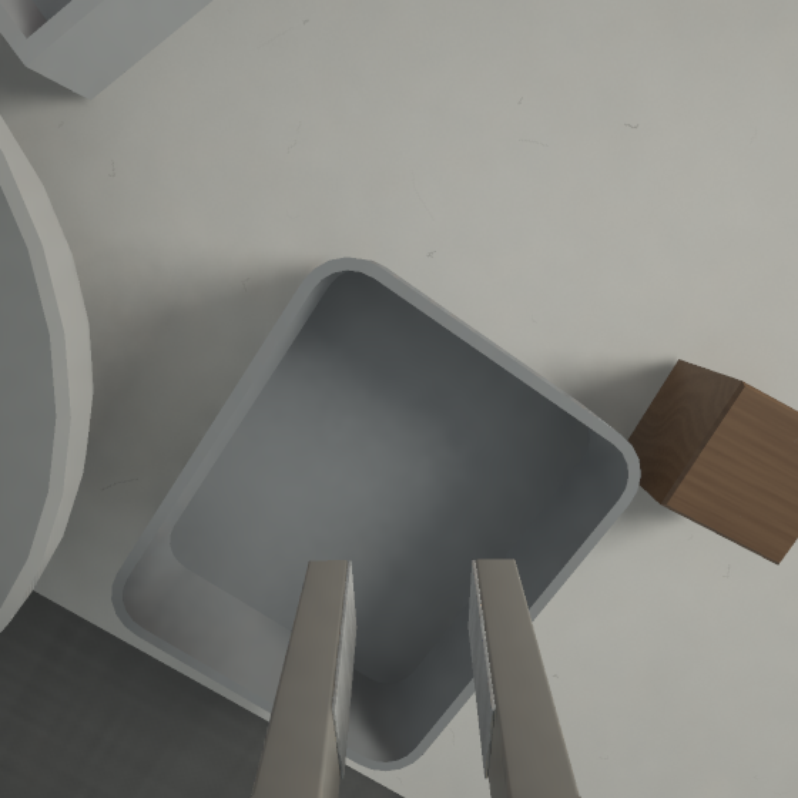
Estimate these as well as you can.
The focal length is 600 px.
alignment offset from the gripper's centerline to the block	Right: 7.5 cm, up: 1.3 cm
wrist image vertical delta from the gripper's centerline to point (687, 270)	Up: 4.4 cm
the tray seen at (376, 490) lateral position vs fingertips	Left: 1.0 cm
distance from fingertips to point (91, 490)	11.6 cm
point (687, 270) side-to-side offset from the jaws	Right: 7.8 cm
the tray seen at (376, 490) forward distance from tips along the approach axis	5.5 cm
point (412, 412) gripper-relative location	Right: 0.1 cm, up: 0.6 cm, forward: 6.3 cm
